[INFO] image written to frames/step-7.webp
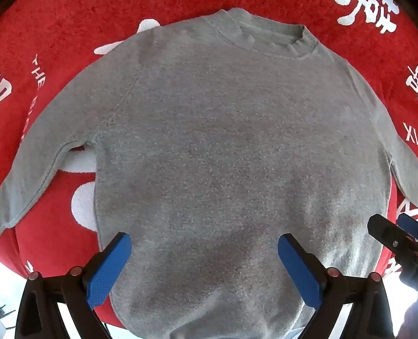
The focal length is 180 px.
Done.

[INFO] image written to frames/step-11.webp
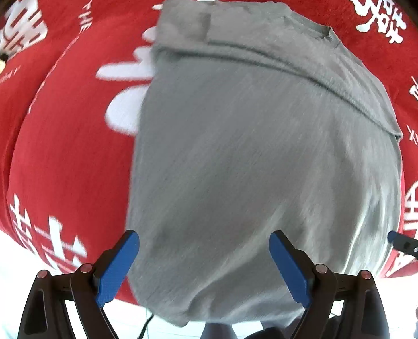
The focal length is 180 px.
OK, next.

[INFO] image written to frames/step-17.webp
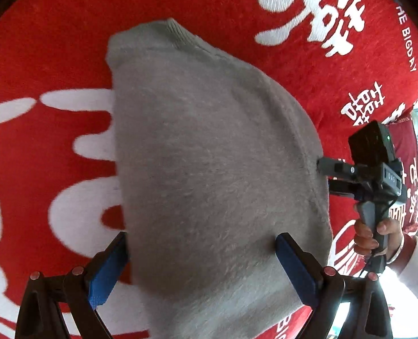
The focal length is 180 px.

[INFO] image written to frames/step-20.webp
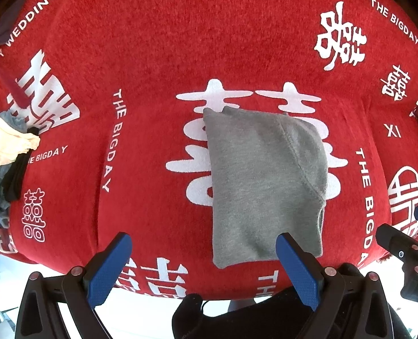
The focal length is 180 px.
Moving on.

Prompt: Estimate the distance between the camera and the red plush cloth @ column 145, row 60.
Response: It's roughly 13.3 in from the lens.

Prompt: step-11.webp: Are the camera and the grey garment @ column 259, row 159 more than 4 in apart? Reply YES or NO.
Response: YES.

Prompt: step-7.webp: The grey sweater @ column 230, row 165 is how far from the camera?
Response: The depth is 5.5 in.

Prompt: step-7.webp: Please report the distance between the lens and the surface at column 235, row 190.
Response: About 5.4 in from the camera.

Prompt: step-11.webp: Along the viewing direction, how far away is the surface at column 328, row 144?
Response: The depth is 7.1 in.

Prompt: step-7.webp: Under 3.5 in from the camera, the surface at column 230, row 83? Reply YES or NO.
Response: NO.

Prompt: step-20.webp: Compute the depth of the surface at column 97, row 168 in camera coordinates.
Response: Its depth is about 16.0 in.

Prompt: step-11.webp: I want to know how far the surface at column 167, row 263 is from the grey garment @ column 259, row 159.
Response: The distance is about 5.2 in.

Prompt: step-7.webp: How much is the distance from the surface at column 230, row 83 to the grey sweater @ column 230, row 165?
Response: I get 3.2 in.

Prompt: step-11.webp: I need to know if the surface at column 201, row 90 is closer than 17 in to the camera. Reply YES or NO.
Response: YES.

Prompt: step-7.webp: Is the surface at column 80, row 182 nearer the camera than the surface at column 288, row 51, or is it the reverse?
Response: The surface at column 80, row 182 is the nearer one.

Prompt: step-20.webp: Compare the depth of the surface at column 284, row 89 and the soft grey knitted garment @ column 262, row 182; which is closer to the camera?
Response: the soft grey knitted garment @ column 262, row 182

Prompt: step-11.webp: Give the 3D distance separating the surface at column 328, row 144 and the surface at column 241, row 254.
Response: Around 6.5 in.

